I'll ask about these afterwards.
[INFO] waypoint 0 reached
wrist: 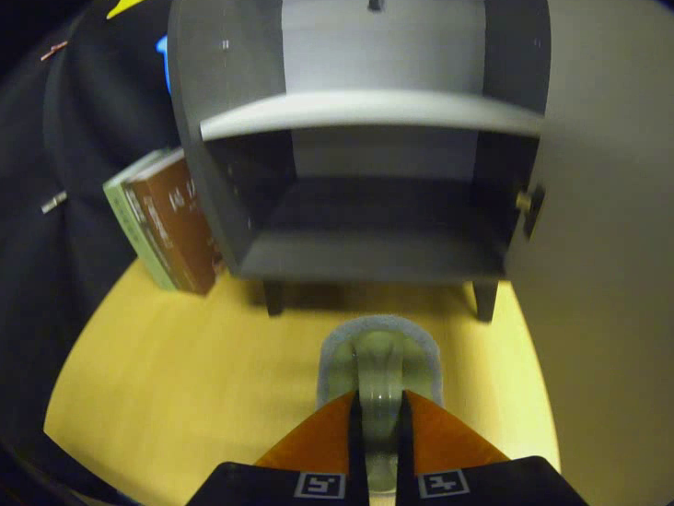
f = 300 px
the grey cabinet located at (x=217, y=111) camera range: 272 millimeters
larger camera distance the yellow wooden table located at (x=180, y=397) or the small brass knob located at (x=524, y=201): the yellow wooden table
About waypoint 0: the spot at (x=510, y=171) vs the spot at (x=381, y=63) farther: the spot at (x=381, y=63)
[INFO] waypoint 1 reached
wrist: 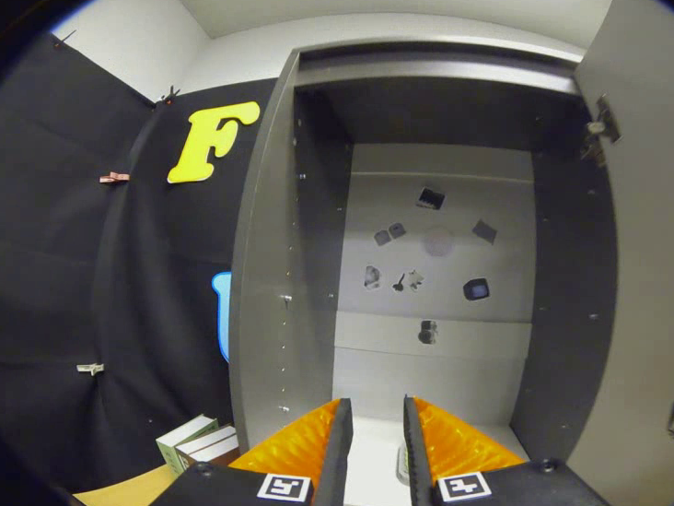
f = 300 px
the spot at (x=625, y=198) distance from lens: 167 millimeters
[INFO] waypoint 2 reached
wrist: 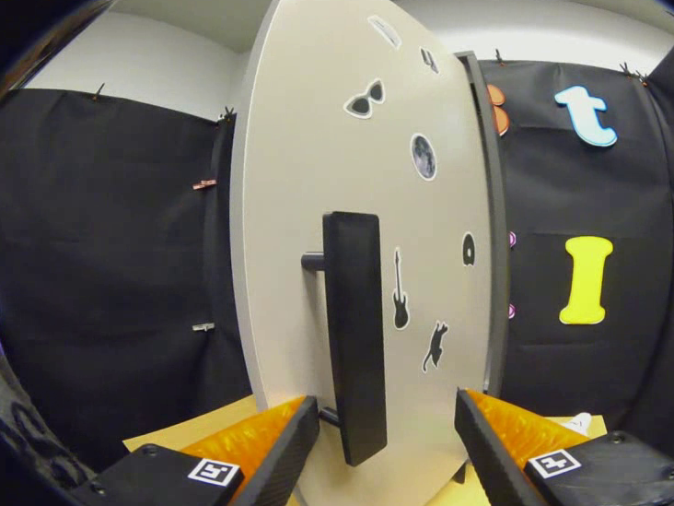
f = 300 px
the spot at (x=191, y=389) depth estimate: 998 millimeters
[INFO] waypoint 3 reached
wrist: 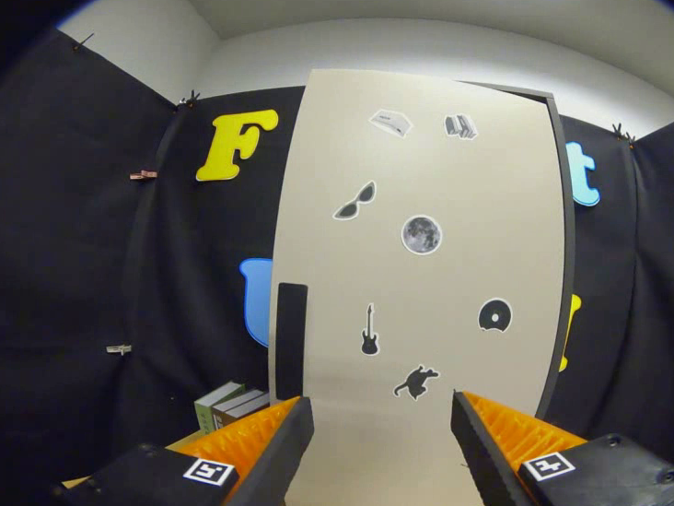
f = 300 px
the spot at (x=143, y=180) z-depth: 871 millimeters
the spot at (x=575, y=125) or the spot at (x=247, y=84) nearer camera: the spot at (x=575, y=125)
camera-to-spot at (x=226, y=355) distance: 792 millimeters
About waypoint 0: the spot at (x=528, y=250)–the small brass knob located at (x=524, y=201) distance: 54 millimeters
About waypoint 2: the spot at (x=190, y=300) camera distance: 1098 millimeters
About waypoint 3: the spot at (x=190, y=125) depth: 948 millimeters
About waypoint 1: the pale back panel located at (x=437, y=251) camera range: 482 millimeters
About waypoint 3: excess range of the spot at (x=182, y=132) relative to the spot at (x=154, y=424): 224 millimeters
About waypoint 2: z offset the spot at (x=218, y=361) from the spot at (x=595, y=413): 492 millimeters
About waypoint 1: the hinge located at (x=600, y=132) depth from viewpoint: 192 millimeters
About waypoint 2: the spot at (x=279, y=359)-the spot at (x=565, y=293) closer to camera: the spot at (x=279, y=359)
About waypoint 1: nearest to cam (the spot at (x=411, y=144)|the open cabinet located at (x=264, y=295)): the open cabinet located at (x=264, y=295)
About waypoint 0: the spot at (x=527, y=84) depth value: 228 millimeters
